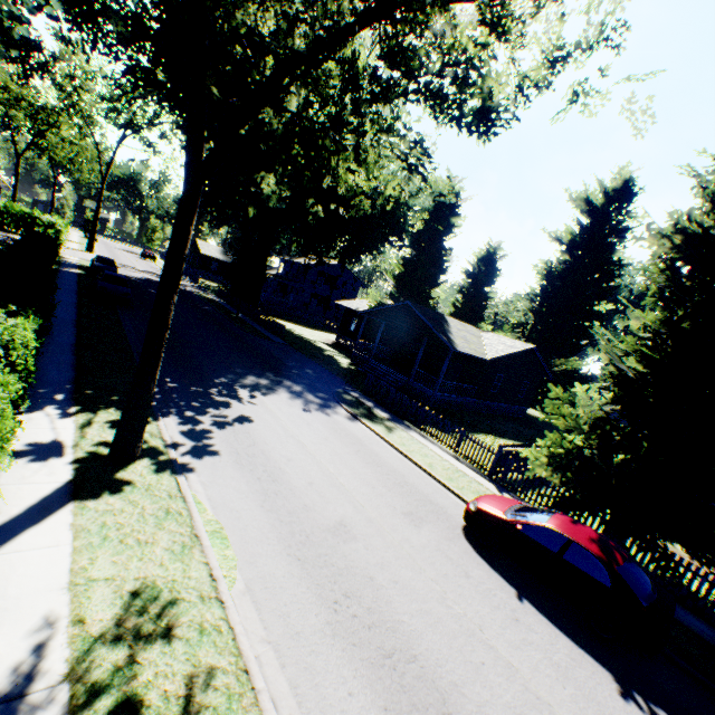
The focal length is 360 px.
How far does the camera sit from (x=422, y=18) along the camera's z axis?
25.2 ft

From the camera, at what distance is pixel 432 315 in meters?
28.5

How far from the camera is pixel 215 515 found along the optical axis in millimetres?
7730

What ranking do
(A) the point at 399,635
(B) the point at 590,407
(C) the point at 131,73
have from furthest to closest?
1. (C) the point at 131,73
2. (B) the point at 590,407
3. (A) the point at 399,635

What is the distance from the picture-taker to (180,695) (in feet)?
14.3

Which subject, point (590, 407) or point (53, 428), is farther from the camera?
point (590, 407)

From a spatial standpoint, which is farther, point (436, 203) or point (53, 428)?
point (436, 203)

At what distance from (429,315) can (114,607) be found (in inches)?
1000

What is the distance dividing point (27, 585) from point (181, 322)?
22100 mm

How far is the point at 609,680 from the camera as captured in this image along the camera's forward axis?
6.95 metres

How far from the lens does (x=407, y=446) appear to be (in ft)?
51.4

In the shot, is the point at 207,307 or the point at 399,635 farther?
the point at 207,307

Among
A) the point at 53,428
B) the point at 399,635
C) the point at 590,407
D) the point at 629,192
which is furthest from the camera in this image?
the point at 629,192

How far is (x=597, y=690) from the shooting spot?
662 centimetres

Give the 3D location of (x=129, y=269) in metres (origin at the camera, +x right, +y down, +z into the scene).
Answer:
(-27.56, -10.58, 43.12)

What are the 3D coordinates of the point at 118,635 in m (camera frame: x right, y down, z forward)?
(-3.19, 3.71, 4.78)

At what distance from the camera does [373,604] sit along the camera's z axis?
682 centimetres

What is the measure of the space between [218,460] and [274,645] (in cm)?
527

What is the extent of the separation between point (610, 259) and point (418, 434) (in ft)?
106

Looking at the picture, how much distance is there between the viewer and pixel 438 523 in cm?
1049

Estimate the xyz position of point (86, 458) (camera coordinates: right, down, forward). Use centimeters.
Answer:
(-601, 224, 793)

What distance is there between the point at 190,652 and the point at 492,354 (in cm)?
2661

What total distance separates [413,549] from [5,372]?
9404 millimetres
